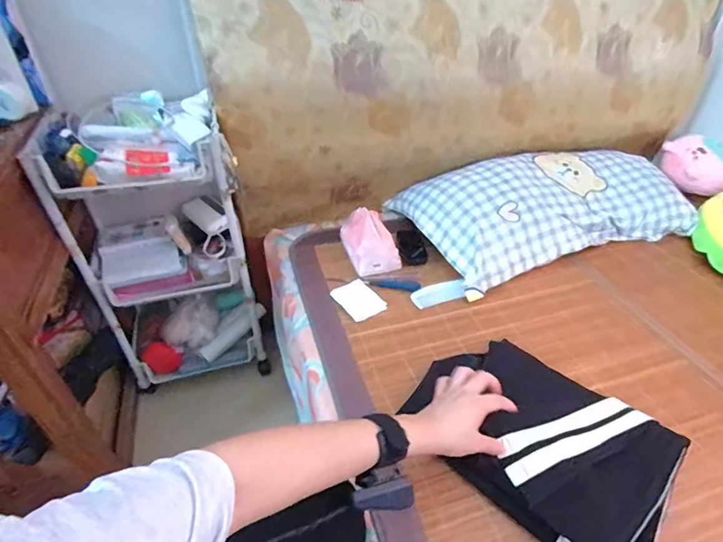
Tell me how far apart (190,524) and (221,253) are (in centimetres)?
63.1

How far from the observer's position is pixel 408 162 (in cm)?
95.0

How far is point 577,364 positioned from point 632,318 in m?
0.18

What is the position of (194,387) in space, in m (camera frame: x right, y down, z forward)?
(-0.400, 0.279, 1.020)

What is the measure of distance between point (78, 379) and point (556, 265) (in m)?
0.95

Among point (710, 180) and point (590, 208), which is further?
point (710, 180)

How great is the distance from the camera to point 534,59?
89.7 cm

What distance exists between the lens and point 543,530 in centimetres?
48.5

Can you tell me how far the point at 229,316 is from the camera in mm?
1019

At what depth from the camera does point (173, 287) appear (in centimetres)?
85.9

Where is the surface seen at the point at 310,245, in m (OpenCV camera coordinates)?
(-0.109, -0.055, 0.908)

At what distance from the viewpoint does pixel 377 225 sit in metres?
0.85

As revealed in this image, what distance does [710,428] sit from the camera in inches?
23.46

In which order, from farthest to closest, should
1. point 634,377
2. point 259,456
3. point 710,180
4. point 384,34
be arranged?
1. point 710,180
2. point 384,34
3. point 634,377
4. point 259,456

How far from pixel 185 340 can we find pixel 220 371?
0.12 m

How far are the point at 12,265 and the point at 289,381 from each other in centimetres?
47.8

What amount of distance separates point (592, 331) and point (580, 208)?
0.30 meters

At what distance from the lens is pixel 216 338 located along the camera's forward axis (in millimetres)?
981

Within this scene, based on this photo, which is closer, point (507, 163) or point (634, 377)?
point (634, 377)

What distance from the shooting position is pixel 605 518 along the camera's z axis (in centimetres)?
47.1

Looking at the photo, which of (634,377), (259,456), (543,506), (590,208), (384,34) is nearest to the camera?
(259,456)

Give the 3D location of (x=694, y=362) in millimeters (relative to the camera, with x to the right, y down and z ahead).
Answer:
(535, 147, 684)

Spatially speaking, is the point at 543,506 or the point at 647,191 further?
the point at 647,191
